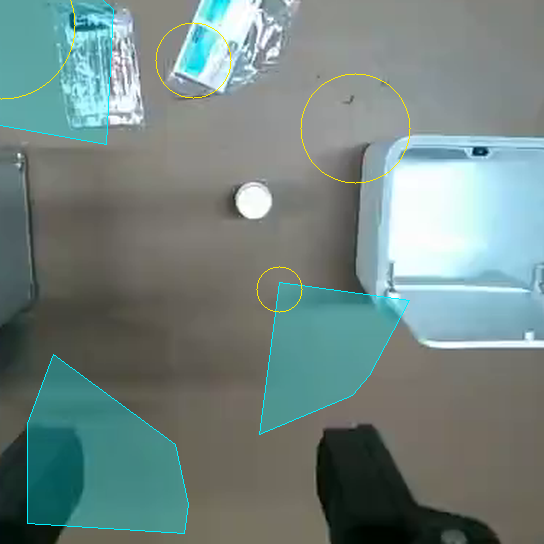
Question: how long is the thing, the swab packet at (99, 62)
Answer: about 114 millimetres

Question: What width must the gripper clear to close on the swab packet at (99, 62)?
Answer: about 75 millimetres

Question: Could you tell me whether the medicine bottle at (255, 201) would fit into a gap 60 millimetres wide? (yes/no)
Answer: yes

